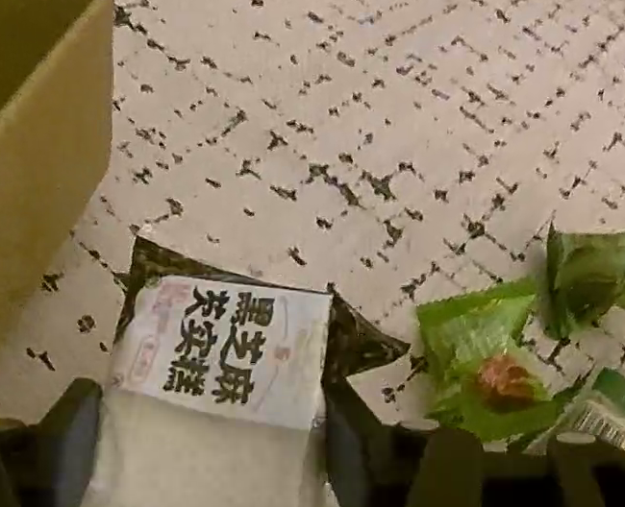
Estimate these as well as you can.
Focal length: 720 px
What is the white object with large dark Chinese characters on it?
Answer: A packet of black sesame cake
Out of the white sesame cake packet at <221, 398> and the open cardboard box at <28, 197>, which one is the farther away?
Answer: The open cardboard box
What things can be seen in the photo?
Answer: A box, wrapped snacks, a patterned surface and gripper jaws
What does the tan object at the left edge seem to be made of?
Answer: Cardboard
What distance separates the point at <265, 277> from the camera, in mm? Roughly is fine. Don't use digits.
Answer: Two hundred sixty-three millimetres
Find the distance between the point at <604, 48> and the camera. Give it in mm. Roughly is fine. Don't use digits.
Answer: Four hundred fifty-two millimetres
